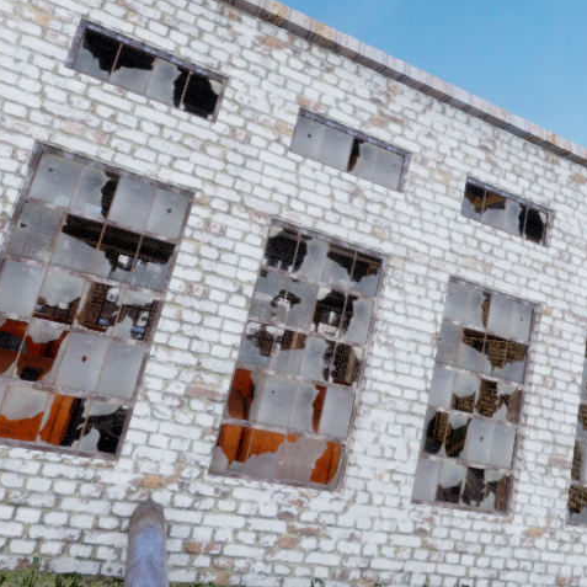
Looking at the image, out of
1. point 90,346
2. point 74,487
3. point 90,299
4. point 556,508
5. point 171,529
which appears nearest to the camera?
point 74,487

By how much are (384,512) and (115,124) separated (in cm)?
950

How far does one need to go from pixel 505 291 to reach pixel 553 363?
2296 millimetres

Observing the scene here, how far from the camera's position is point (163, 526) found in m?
6.70

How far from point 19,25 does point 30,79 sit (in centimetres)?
100

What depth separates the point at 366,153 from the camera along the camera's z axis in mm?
13004

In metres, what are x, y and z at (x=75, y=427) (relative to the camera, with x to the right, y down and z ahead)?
(-6.38, 3.87, 11.45)

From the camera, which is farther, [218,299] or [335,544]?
[335,544]

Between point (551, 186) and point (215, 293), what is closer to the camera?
point (215, 293)

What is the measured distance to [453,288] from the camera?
10876 millimetres

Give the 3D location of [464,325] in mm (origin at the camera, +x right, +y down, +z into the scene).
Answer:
(4054, 715, 9807)

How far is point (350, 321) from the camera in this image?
29.1m

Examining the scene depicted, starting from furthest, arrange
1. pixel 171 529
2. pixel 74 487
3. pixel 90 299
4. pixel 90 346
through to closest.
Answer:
pixel 90 299 > pixel 90 346 > pixel 171 529 > pixel 74 487

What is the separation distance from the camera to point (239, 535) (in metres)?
7.74

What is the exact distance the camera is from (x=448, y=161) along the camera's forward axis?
9.55m

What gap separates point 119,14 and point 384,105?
19.3 ft

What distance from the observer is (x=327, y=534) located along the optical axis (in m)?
8.37

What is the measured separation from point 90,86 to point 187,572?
29.7 ft

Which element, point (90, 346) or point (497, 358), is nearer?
point (90, 346)

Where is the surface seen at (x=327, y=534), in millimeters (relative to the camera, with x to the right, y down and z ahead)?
(652, 4779, 8371)

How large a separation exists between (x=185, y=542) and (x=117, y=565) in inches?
45.5

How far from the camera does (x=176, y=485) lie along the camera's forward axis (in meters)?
7.34

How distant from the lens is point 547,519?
407 inches
